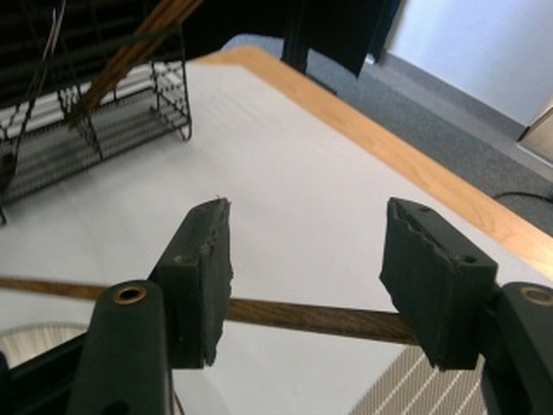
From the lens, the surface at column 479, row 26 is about 1492mm away.
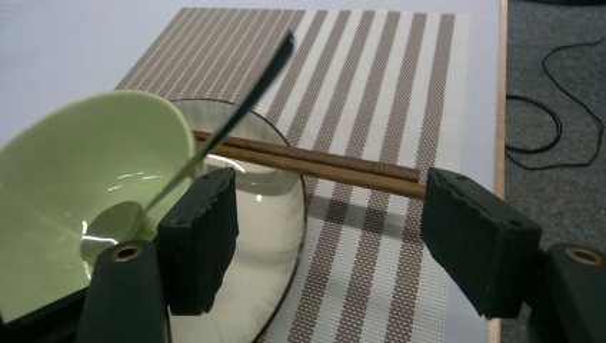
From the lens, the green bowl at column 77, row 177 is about 184mm away.
